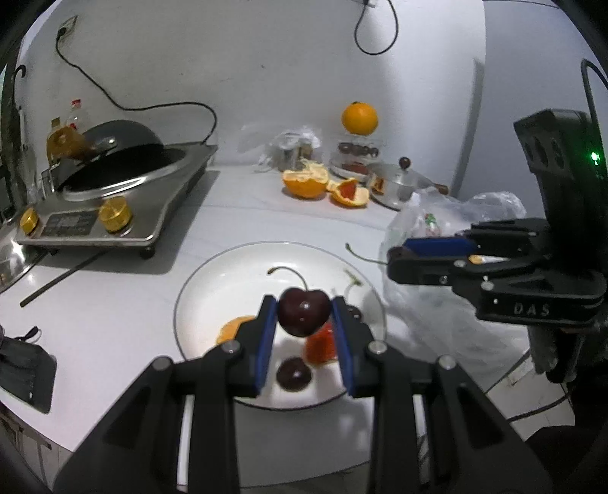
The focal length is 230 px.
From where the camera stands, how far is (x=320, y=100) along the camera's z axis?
587 millimetres

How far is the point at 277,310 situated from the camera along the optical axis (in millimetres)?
114

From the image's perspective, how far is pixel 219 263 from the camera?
0.760ft

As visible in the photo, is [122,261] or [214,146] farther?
[214,146]

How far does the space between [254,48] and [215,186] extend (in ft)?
1.346

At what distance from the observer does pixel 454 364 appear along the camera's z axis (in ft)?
0.199

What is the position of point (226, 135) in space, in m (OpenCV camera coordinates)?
(-0.215, -0.315, 0.586)

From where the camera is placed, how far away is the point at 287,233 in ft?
1.154

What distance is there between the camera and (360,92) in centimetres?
59.0

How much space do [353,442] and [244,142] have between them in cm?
69.1

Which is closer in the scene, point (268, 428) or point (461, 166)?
point (268, 428)

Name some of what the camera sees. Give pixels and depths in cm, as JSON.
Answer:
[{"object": "dark cherry", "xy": [303, 312], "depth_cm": 10.8}]

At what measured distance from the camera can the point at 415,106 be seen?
0.640 metres

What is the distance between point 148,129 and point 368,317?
57.1 centimetres

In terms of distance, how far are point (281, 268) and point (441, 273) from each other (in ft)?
0.580

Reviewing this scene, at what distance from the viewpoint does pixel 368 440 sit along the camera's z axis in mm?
123

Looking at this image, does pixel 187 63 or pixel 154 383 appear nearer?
pixel 154 383

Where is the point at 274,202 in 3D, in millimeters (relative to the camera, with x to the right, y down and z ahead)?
(-54, -82, 440)
